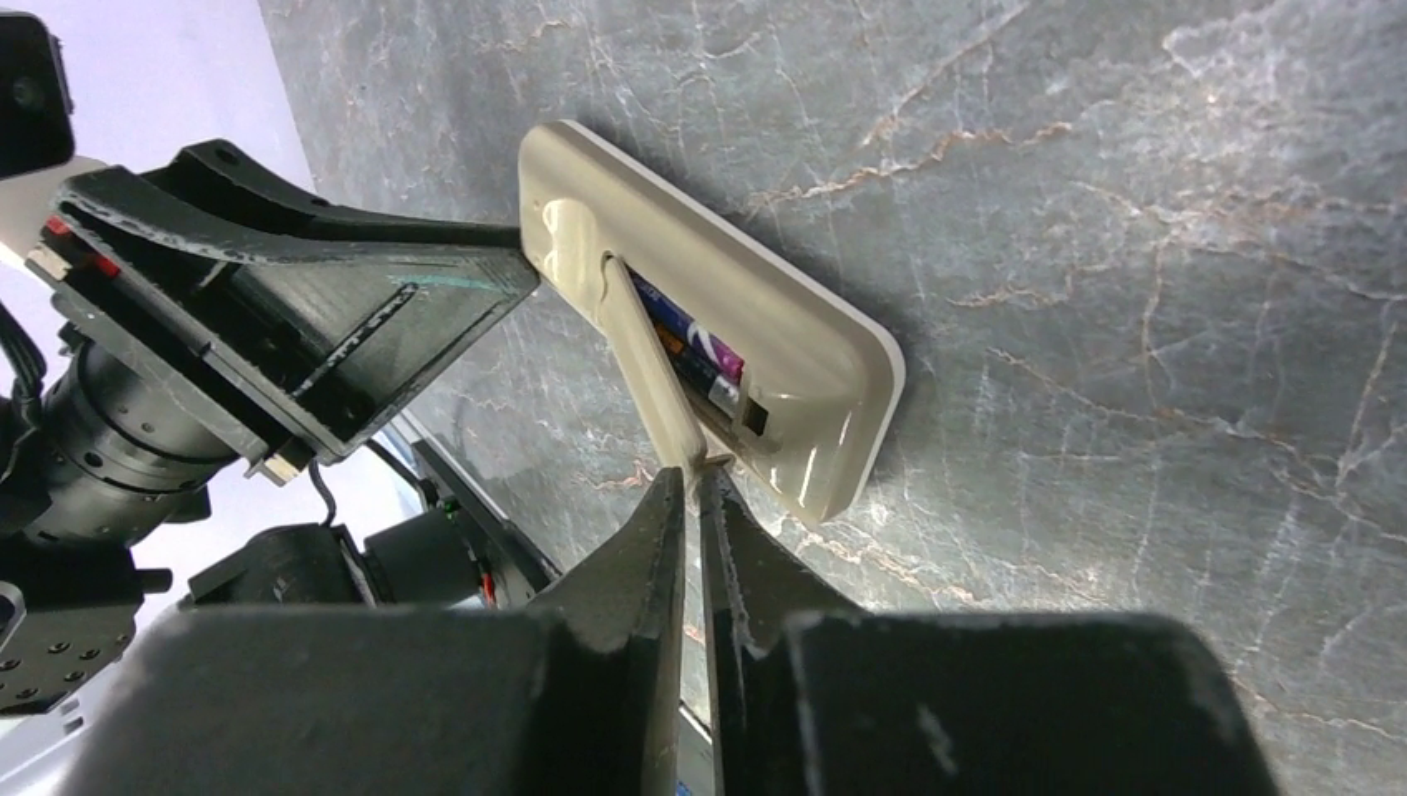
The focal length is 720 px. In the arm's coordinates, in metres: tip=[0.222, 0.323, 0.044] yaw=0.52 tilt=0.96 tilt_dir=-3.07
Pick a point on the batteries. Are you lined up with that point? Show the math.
Batteries: pixel (705, 354)
Where the gripper would land if it went straight down: (751, 453)
Gap right in the picture ≈ -0.020 m
Gap up in the picture ≈ 0.016 m
Picture right, in the arm's axes = (cos(yaw), sin(yaw)) = (cos(0.52), sin(0.52)) = (0.868, 0.497)
Picture up, in the arm's axes = (-sin(yaw), cos(yaw)) = (-0.497, 0.868)
Move = gap right × picture right + gap up × picture up = -0.020 × (0.868, 0.497) + 0.016 × (-0.497, 0.868) = (-0.025, 0.004) m
Goal = tip + move = (0.222, 0.323) + (-0.025, 0.004) = (0.197, 0.327) m
Length of the move = √((-0.025)² + 0.004²) = 0.025 m
Lined up (within 0.02 m)? 0.025 ≥ 0.02, so no
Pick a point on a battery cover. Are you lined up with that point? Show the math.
Battery cover: pixel (647, 357)
Where the gripper would land if it went straight down: (751, 453)
Gap right in the picture ≈ -0.026 m
Gap up in the picture ≈ 0.016 m
Picture right, in the arm's axes = (cos(yaw), sin(yaw)) = (cos(0.52), sin(0.52)) = (0.868, 0.497)
Picture up, in the arm's axes = (-sin(yaw), cos(yaw)) = (-0.497, 0.868)
Move = gap right × picture right + gap up × picture up = -0.026 × (0.868, 0.497) + 0.016 × (-0.497, 0.868) = (-0.031, 0.001) m
Goal = tip + move = (0.222, 0.323) + (-0.031, 0.001) = (0.191, 0.324) m
Length of the move = √((-0.031)² + 0.001²) = 0.031 m
Lined up (within 0.02 m)? 0.031 ≥ 0.02, so no
